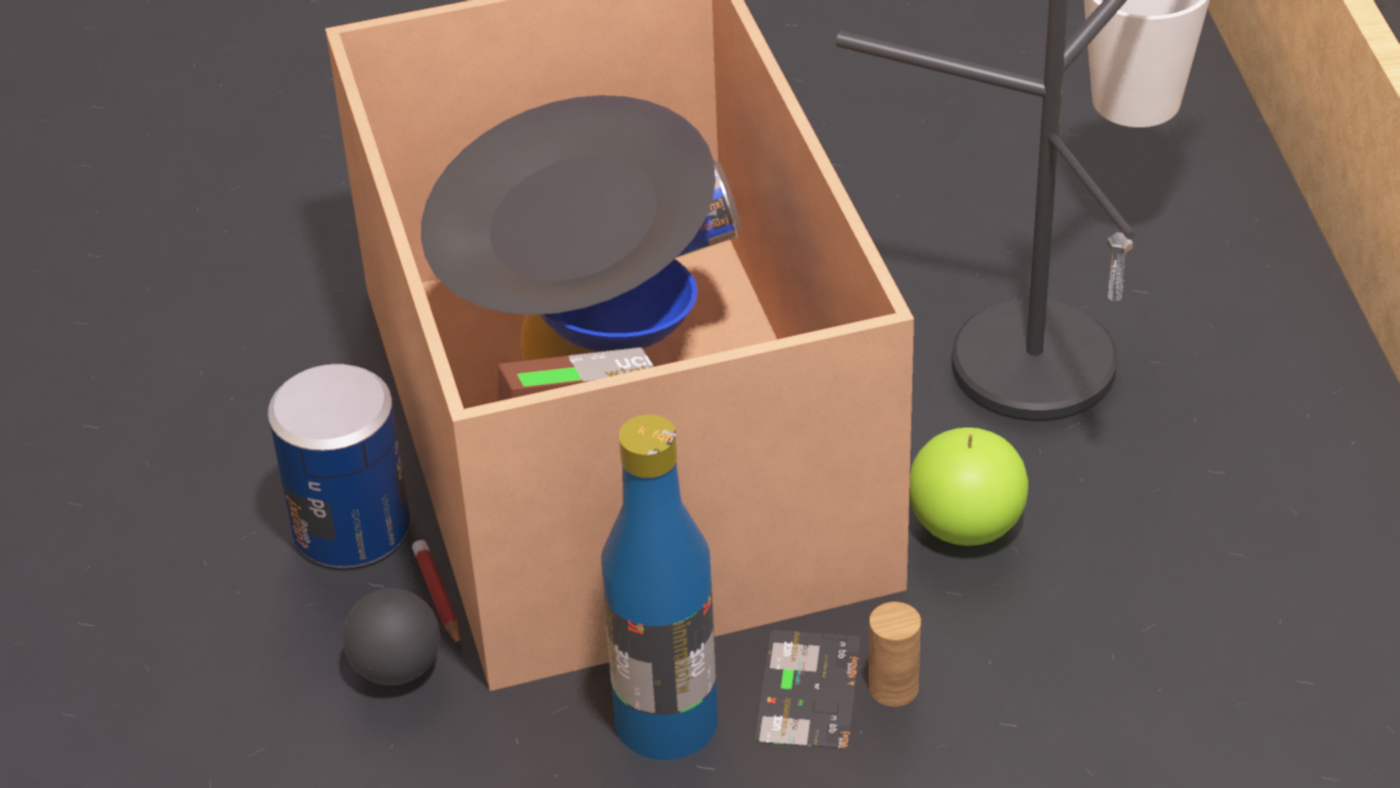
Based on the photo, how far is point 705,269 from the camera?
1.834 metres

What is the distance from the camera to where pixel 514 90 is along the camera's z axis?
1.749 meters

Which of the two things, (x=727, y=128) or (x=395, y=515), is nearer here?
(x=395, y=515)

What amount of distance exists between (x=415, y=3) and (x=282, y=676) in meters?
0.695

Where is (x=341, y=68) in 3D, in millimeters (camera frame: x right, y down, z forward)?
(-223, -203, 1652)

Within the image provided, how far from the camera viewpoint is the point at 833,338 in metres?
1.455

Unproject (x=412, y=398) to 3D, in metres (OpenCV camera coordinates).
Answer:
(-0.179, 0.003, 1.653)

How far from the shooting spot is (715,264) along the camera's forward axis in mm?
1837

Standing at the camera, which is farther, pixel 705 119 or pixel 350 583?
pixel 705 119

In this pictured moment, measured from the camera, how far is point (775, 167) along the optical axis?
1673 mm

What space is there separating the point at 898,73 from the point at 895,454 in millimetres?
543

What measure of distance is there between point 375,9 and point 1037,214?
65.5cm

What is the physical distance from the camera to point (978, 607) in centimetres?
160.0

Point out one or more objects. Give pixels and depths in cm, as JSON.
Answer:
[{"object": "cylinder", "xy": [894, 653], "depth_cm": 151.4}, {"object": "bolt", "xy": [1117, 265], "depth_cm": 153.2}]

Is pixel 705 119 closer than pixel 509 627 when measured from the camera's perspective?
No

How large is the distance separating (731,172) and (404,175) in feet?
0.726

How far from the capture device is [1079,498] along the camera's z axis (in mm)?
1664

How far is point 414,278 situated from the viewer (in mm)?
1502
